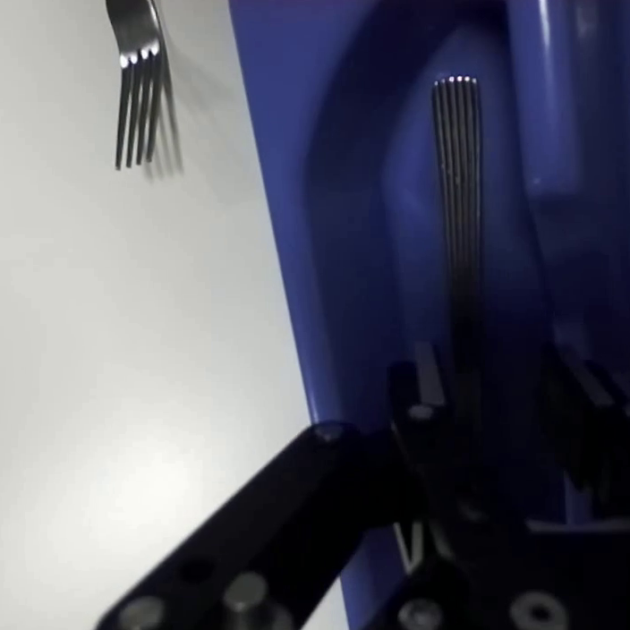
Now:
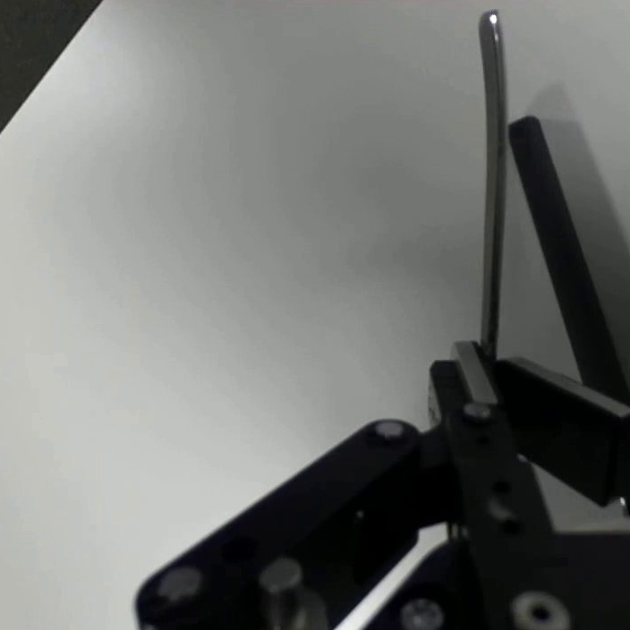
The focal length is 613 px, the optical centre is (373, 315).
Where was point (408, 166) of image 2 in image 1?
out of view
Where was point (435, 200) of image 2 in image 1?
out of view
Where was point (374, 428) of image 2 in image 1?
on the gripper
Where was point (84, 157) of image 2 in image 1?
out of view
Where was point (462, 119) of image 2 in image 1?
out of view
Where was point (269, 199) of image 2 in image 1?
out of view
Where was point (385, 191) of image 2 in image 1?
out of view
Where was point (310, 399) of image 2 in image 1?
out of view
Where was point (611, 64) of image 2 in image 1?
out of view
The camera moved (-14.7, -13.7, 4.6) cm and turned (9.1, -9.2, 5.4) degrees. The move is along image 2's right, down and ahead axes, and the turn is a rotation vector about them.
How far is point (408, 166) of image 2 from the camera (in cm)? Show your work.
Match in image 1: out of view, so can't triangulate
Depth: about 21.9 cm
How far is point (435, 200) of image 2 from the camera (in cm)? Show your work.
Match in image 1: out of view, so can't triangulate
Depth: about 21.5 cm
